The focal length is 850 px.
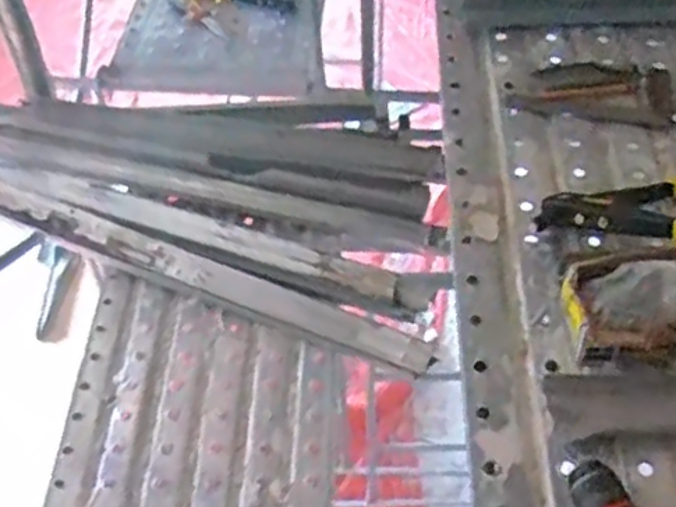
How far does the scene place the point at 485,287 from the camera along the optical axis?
0.827 metres

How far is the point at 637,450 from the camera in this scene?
69.7 centimetres

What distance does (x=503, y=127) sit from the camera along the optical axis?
37.72 inches

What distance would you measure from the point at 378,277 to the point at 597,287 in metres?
0.543

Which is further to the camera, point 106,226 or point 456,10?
point 106,226

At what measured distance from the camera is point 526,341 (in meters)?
0.784

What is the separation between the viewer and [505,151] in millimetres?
940

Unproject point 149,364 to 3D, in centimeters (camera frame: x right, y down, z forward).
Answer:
(-26.8, 15.9, 123.8)

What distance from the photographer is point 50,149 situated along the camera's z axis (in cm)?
145.3

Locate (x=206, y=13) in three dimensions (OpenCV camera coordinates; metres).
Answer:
(-0.266, -0.492, 1.771)

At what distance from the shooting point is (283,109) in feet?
4.913

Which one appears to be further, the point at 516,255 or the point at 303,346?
the point at 303,346

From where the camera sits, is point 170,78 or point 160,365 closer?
point 160,365

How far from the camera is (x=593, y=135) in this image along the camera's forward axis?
3.130ft

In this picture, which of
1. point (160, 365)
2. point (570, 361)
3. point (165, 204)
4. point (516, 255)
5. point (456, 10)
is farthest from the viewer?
point (165, 204)

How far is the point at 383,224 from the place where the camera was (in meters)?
1.367

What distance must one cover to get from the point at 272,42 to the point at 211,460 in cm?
89.4

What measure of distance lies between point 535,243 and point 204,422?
22.34 inches

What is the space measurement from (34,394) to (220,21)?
144.2cm

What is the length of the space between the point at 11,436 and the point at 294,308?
166.3cm

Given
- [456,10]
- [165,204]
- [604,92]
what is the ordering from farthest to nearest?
[165,204], [456,10], [604,92]

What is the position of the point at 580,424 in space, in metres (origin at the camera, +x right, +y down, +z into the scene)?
(0.209, 0.148, 0.715)

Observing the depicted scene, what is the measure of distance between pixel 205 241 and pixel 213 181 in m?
0.141
